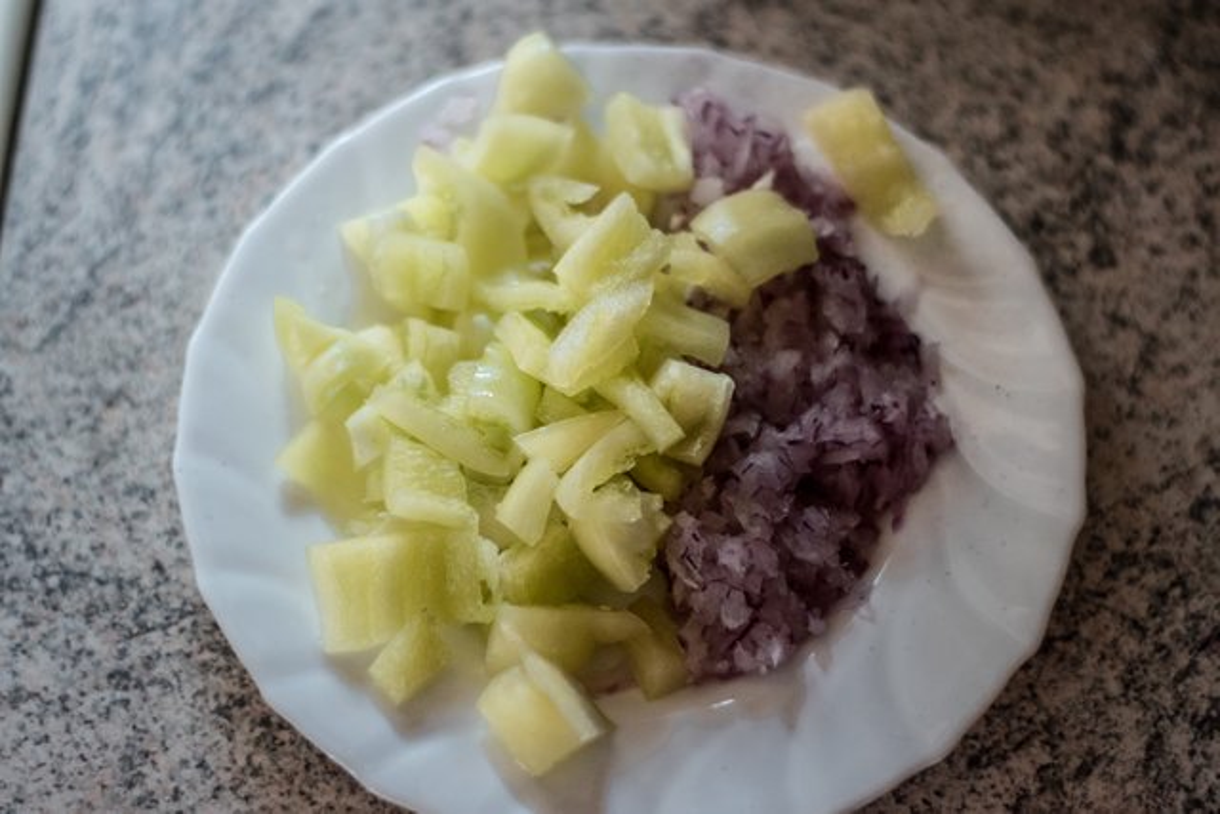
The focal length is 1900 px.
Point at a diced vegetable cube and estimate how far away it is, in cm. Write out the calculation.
Position in the image: (557, 633)
Edges: (488, 641), (647, 626)
Size in pixels = √((647 - 488)² + (641 - 626)²) = 160 px
Physical size ≈ 3.4 cm
Depth = focal length · physical size / size in pixels = 1900 · 3.4 / 160 = 40.4 cm
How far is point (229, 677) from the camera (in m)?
0.44
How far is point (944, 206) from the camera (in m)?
0.45
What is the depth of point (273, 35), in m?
0.53
